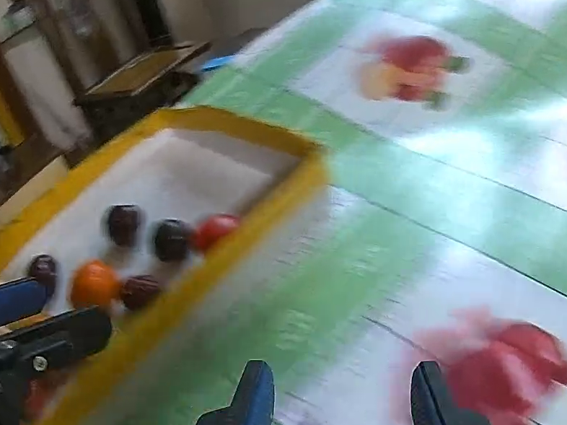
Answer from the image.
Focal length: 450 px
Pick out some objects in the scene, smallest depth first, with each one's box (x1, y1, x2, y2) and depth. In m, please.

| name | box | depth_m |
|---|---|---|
| dark red fruit | [120, 276, 162, 311] | 0.242 |
| red tomato | [193, 214, 240, 253] | 0.246 |
| dark red fruit | [153, 219, 194, 263] | 0.259 |
| dark red fruit | [105, 205, 143, 248] | 0.273 |

